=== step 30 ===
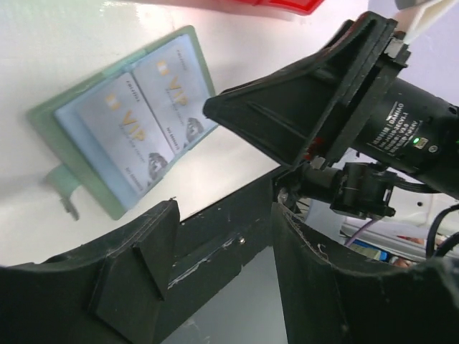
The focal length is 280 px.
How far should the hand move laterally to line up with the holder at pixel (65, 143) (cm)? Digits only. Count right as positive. -11.6
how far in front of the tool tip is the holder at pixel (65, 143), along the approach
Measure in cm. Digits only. 5.9
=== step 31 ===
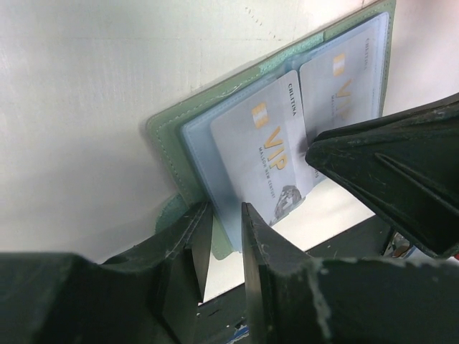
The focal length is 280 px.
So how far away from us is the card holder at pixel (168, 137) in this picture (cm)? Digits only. 12.0
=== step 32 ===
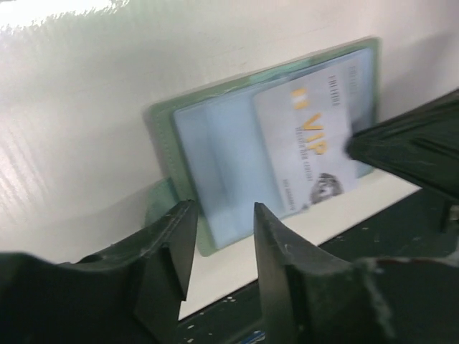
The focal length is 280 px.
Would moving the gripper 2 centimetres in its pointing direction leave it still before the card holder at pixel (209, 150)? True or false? True
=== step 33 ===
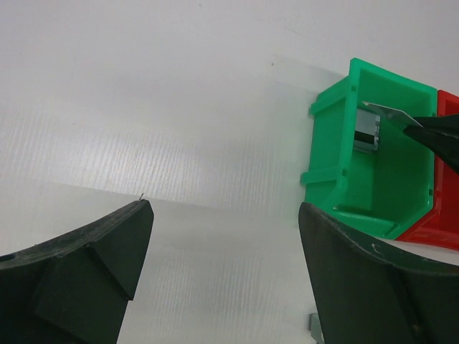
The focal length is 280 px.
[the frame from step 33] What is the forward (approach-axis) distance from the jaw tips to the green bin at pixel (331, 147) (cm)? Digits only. 13.4
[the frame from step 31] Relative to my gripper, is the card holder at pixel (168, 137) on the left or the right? left
